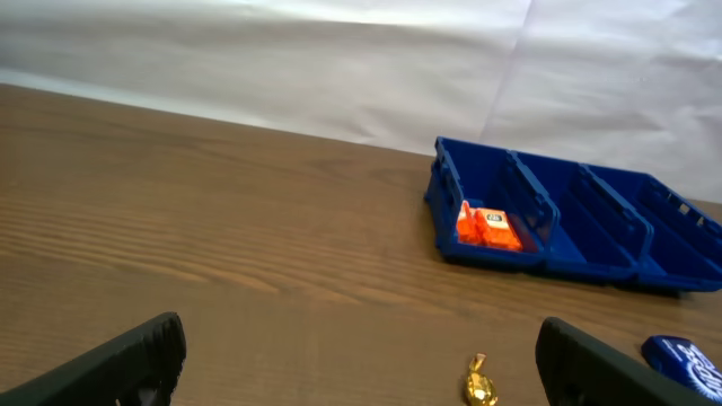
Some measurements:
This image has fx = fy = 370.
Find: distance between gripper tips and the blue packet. Around 0.342 m
